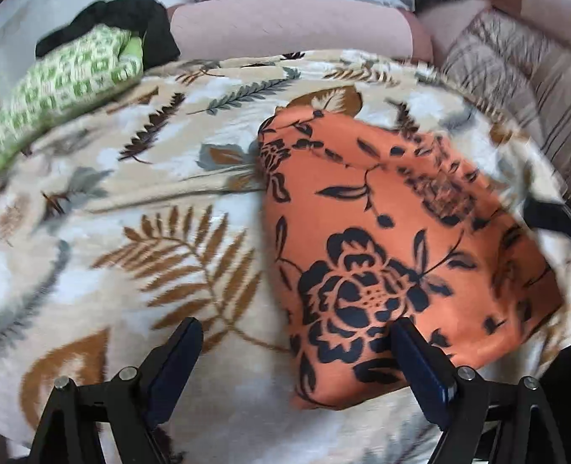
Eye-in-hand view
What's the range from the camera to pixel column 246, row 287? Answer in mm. About 186 mm from the camera.
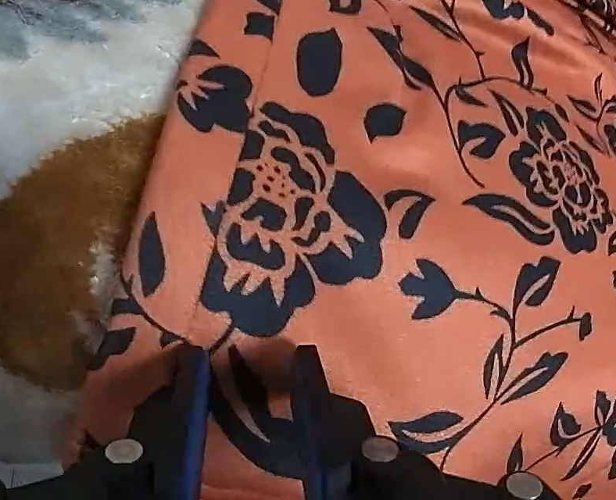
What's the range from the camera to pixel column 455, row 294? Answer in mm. About 157 mm from the camera.
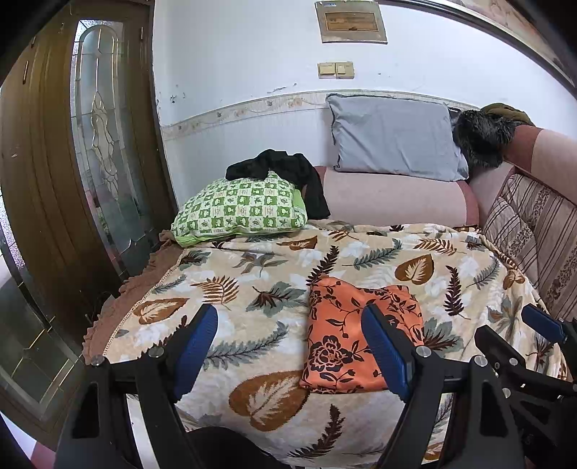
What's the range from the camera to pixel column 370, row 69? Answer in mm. About 747 mm from the camera.
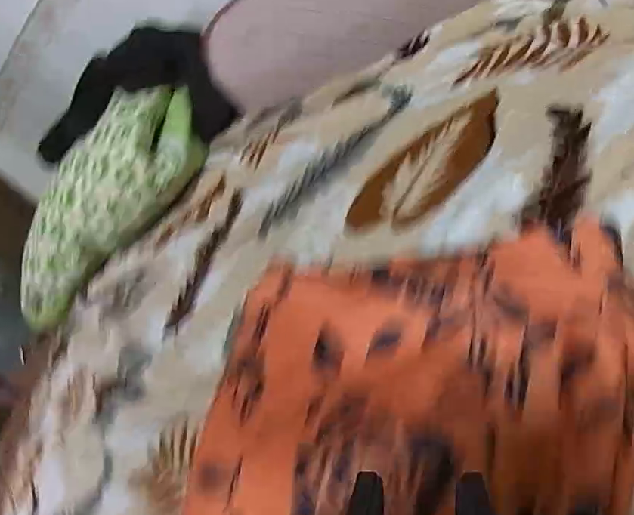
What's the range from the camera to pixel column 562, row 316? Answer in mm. About 176 mm from the camera.
